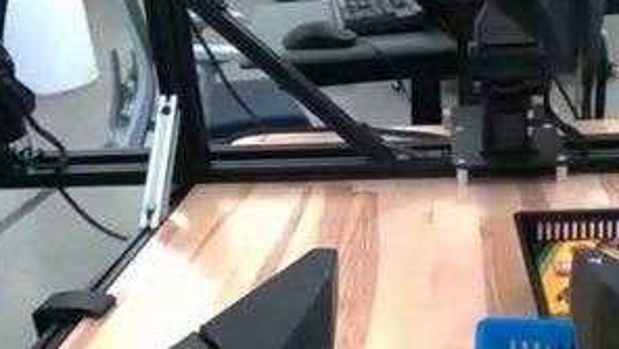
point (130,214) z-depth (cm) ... 81
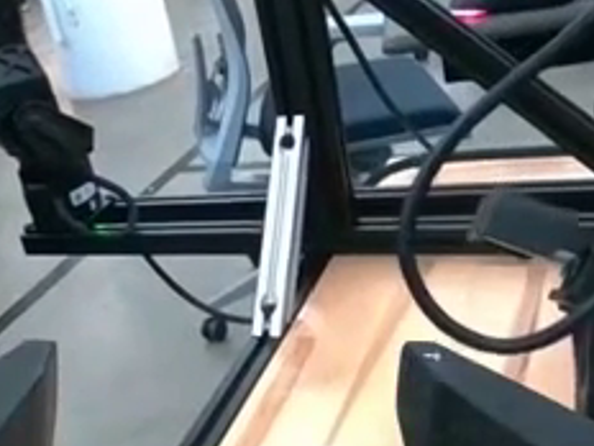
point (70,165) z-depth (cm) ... 69
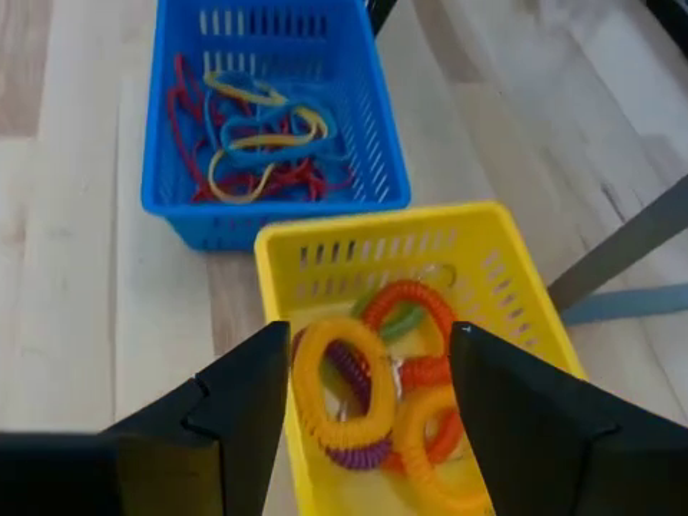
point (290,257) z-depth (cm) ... 19
